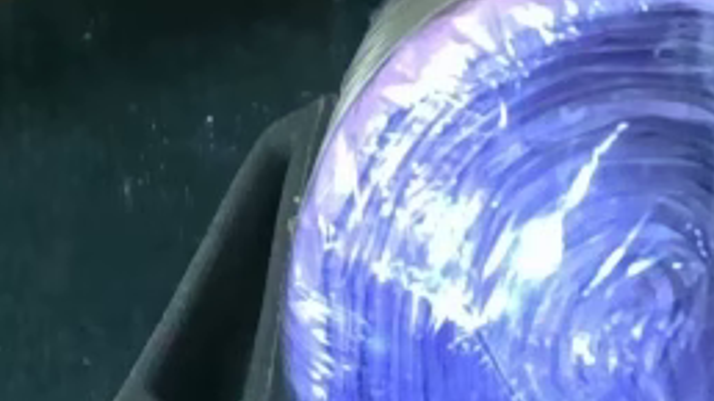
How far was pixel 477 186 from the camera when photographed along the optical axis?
0.231ft

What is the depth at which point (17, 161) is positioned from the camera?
0.19 m

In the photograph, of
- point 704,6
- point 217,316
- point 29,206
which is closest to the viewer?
point 704,6

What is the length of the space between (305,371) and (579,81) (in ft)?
0.11

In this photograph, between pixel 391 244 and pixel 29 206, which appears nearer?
pixel 391 244

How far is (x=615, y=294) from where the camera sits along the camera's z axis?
0.229 feet

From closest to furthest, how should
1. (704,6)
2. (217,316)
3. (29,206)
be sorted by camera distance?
(704,6) < (217,316) < (29,206)

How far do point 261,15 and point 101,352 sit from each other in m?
0.08

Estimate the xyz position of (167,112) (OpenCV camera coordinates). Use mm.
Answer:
(-36, -18, 183)

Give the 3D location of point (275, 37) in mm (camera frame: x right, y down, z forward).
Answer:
(-15, -32, 177)

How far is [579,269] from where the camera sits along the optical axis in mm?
70

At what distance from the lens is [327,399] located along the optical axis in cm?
7.5

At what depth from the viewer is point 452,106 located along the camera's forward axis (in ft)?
0.23

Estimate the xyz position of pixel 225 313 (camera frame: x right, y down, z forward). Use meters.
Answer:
(-0.012, 0.011, 0.088)

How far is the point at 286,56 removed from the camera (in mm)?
178

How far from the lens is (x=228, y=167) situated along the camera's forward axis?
7.35 inches

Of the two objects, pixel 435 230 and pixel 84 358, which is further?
pixel 84 358

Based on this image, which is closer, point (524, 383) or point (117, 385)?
point (524, 383)

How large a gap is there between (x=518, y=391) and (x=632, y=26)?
3.0cm

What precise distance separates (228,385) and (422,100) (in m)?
0.03

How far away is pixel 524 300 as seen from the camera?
7.1 centimetres

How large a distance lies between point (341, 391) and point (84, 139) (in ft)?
0.41

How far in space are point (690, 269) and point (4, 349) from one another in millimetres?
169
